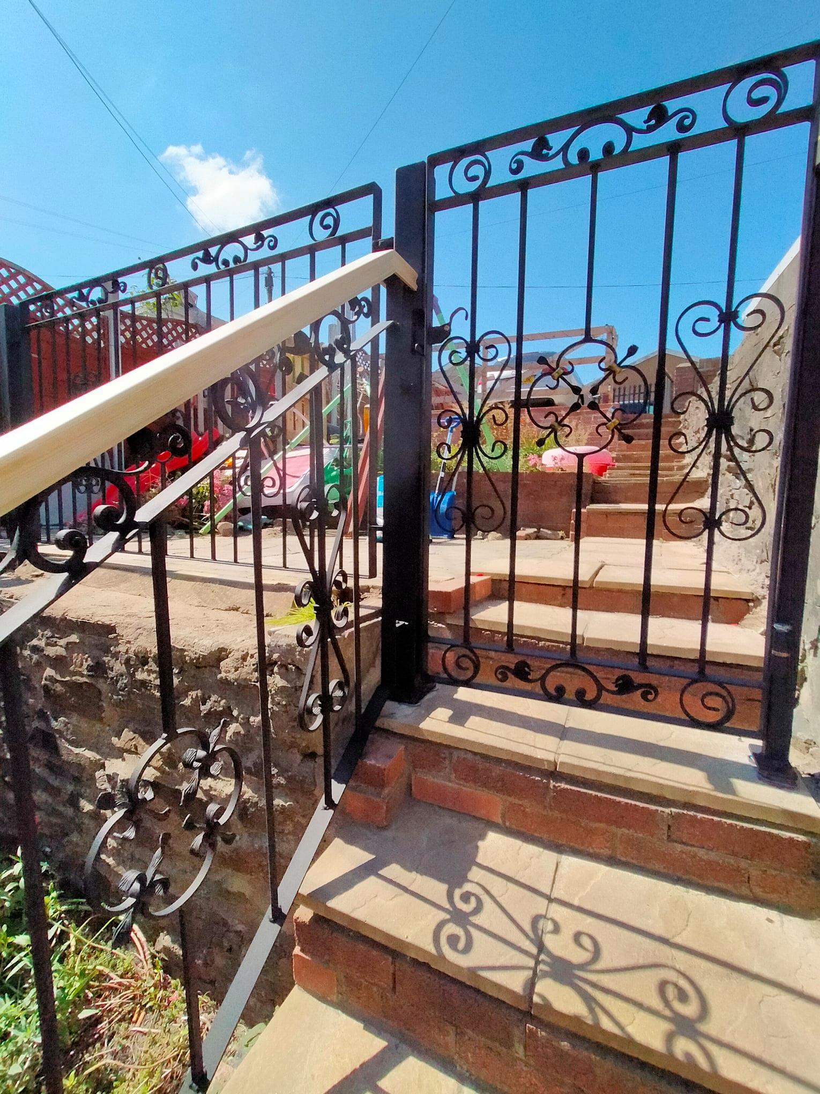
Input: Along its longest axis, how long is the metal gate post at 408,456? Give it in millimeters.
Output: 1016
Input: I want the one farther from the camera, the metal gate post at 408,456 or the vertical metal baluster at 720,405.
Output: metal gate post
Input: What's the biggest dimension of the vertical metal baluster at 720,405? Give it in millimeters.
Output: 876
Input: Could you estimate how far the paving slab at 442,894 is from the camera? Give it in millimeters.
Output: 925
